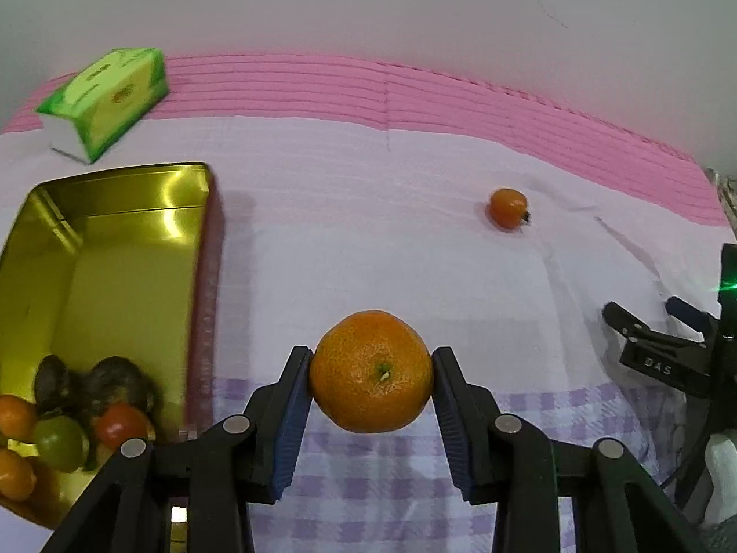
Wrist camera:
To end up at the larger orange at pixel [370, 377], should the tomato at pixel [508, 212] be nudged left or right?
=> left
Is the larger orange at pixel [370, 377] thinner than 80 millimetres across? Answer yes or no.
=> yes
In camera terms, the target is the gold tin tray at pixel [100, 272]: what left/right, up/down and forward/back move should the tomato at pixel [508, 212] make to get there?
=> left: 309 millimetres; down: 47 millimetres; back: 64 millimetres
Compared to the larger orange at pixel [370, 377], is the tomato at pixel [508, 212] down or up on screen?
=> up
